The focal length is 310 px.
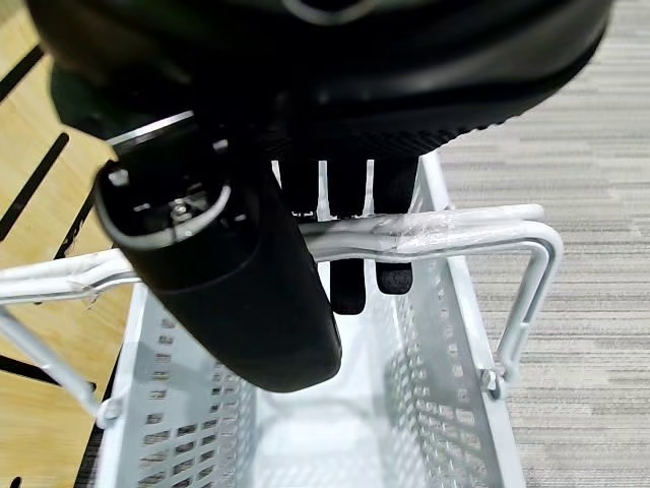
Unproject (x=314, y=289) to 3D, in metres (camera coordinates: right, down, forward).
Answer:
(-0.002, 0.009, 0.081)

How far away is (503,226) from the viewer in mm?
90

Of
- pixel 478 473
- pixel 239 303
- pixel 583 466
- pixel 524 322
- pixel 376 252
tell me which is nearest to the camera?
pixel 239 303

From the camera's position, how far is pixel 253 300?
68 millimetres

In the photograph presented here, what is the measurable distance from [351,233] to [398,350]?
0.346 meters

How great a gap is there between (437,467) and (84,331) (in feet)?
1.793

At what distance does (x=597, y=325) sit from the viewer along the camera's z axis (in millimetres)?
606

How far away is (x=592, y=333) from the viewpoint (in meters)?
0.599

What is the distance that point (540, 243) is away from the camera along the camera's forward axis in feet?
0.309

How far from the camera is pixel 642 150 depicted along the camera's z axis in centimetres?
84.4

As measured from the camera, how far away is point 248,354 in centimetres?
8.1

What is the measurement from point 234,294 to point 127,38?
45 millimetres

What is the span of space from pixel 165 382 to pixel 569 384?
26.34 inches

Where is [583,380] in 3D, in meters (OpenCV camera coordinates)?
(0.478, 0.233, 0.556)

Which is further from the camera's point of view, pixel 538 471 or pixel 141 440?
pixel 538 471

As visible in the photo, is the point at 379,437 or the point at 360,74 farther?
the point at 379,437

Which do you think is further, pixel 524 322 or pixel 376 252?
pixel 524 322

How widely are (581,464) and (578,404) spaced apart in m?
0.095

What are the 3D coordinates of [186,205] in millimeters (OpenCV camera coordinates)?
(-25, -9, 56)

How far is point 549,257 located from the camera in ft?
0.336

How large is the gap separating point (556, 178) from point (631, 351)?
18.35 inches

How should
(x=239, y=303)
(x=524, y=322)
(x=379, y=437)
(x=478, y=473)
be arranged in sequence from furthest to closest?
(x=379, y=437) → (x=478, y=473) → (x=524, y=322) → (x=239, y=303)

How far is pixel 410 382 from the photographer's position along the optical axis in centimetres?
36.2
